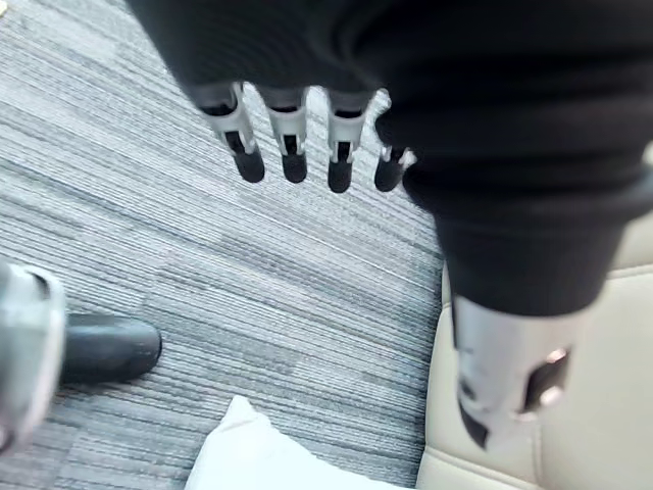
the spot at <441, 159>/the spot at <240, 86> closer to camera: The spot at <441, 159>
depth reading for the spot at <236, 57>: 6.9 centimeters
closer one (the spot at <209, 95>, the spot at <623, 44>): The spot at <623, 44>
camera range to the spot at <48, 336>: 20.6 centimeters
viewer distance to the spot at <29, 282>: 23.2 centimeters
